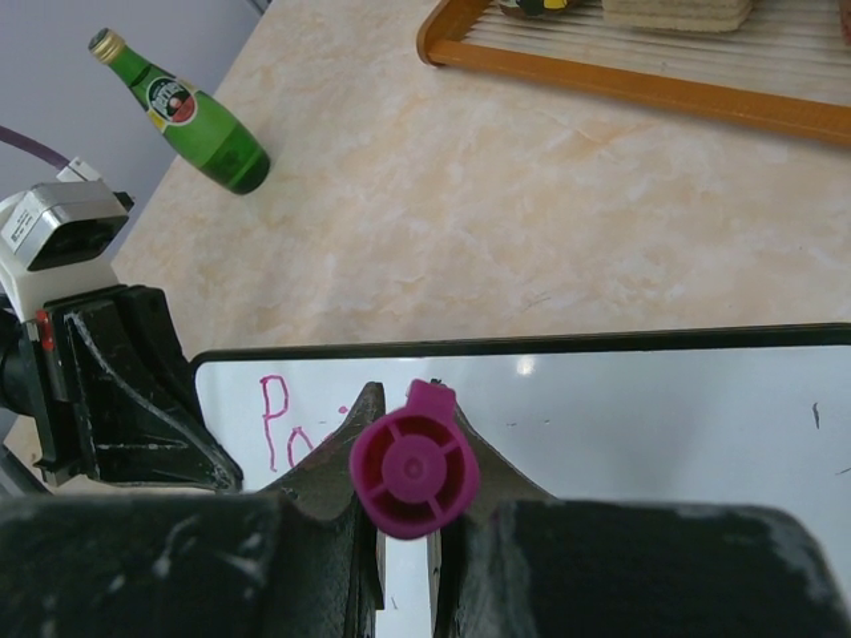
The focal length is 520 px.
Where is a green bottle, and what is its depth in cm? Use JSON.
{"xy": [196, 125], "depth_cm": 49.9}
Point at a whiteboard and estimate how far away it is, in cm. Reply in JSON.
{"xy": [728, 424], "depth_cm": 15.9}
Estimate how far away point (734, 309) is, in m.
0.296
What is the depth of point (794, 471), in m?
0.153
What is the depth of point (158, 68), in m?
0.479
